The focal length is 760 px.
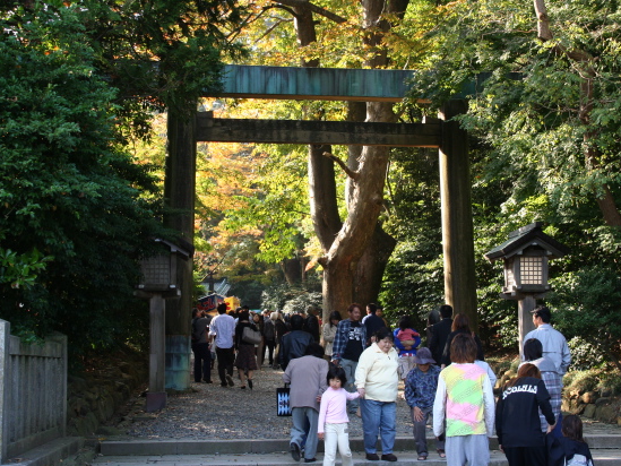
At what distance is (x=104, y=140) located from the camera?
763 centimetres

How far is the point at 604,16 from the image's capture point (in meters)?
11.4

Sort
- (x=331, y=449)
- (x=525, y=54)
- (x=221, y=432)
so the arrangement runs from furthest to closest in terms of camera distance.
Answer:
(x=525, y=54), (x=221, y=432), (x=331, y=449)

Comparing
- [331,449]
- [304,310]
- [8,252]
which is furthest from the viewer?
[304,310]

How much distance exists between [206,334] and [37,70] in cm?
951

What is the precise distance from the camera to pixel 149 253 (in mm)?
11212

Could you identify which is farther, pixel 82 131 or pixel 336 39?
pixel 336 39

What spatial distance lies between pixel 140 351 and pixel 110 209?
922cm

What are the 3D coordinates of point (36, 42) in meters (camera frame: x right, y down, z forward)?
(-2.63, -1.83, 7.39)

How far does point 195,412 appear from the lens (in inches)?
454

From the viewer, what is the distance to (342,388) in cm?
837

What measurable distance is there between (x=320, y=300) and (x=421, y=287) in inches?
504

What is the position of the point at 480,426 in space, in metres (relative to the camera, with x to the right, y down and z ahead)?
(1.51, 1.73, 6.76)

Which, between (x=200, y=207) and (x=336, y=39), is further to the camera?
(x=200, y=207)

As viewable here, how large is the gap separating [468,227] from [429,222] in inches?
261

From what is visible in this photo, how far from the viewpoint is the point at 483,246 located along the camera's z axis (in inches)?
691

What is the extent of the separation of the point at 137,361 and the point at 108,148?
930cm

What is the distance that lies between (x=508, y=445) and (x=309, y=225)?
20115mm

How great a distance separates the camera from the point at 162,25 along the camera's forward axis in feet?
31.8

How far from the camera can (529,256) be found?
37.1ft

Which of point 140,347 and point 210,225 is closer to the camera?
point 140,347

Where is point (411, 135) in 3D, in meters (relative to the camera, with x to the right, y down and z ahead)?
(1.96, -1.91, 14.84)

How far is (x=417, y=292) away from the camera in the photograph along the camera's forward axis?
20811 mm
